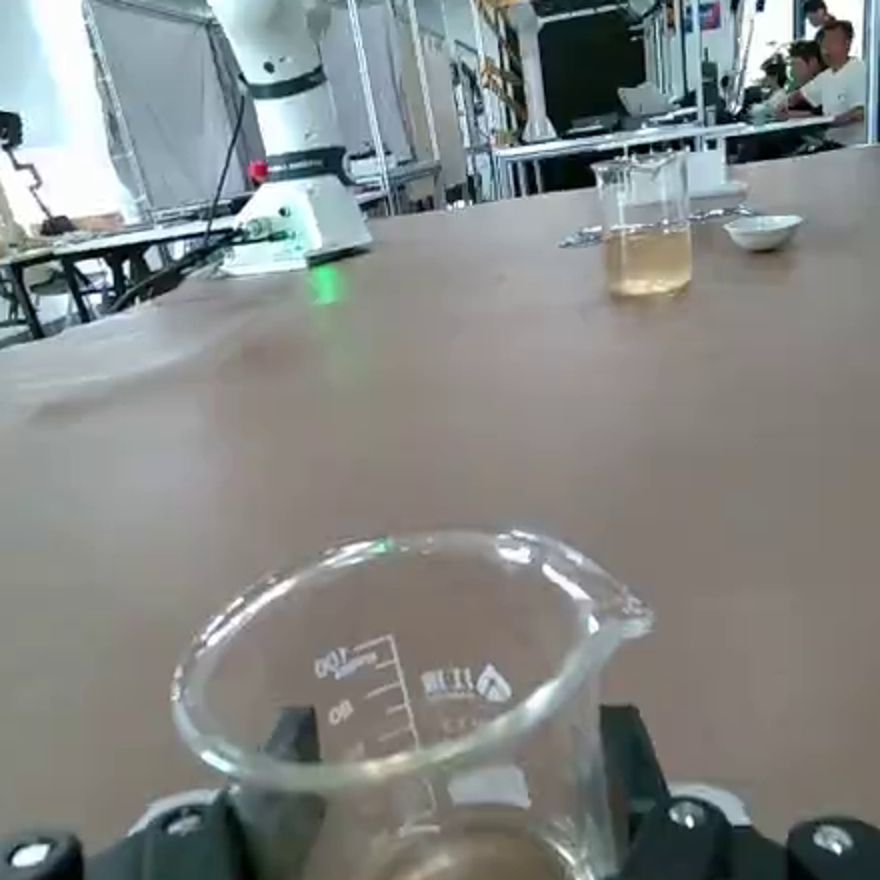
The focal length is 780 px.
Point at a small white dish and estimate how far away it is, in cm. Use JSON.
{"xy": [765, 233], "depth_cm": 68.4}
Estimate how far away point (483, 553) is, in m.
0.131
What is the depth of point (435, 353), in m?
0.543
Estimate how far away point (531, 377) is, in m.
0.454
